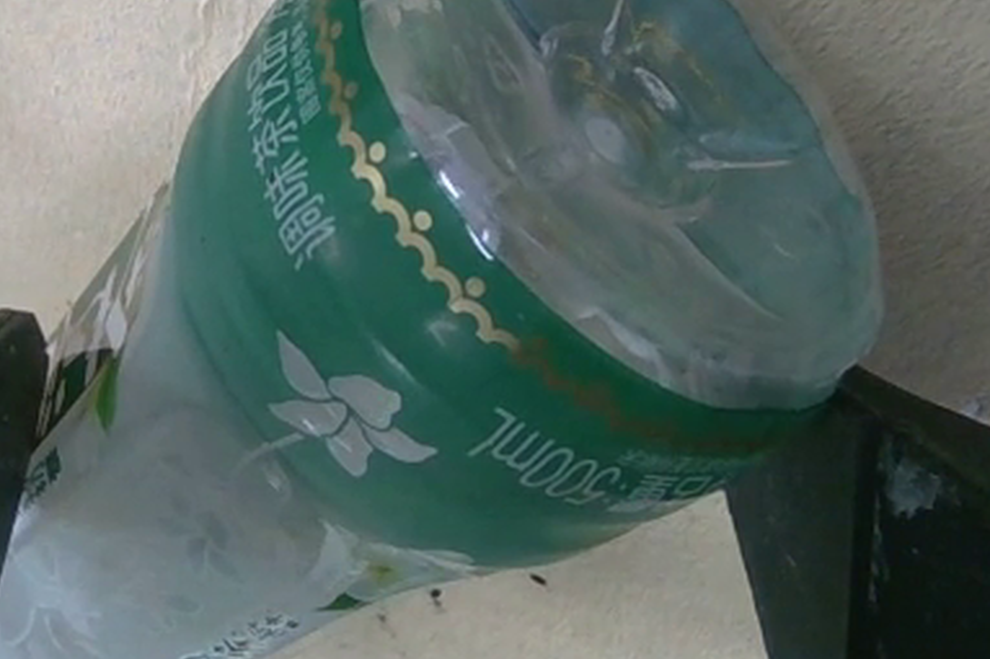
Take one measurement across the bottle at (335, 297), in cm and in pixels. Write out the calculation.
True size ≈ 5.3 cm
Edge pixels: (230, 70), (464, 574)
Size in pixels = √((464 - 230)² + (574 - 70)²) = 556 px
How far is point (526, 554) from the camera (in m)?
0.106
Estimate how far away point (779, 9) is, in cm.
12.5
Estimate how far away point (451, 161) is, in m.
0.089
